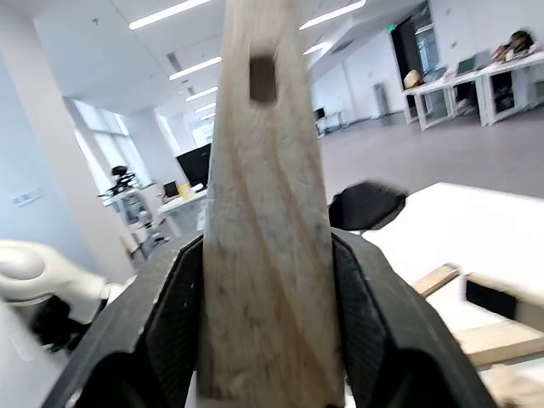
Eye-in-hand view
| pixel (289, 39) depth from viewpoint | 89 mm |
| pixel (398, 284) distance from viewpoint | 62 mm |
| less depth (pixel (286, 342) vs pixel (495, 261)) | pixel (286, 342) |
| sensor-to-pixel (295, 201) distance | 77 mm |
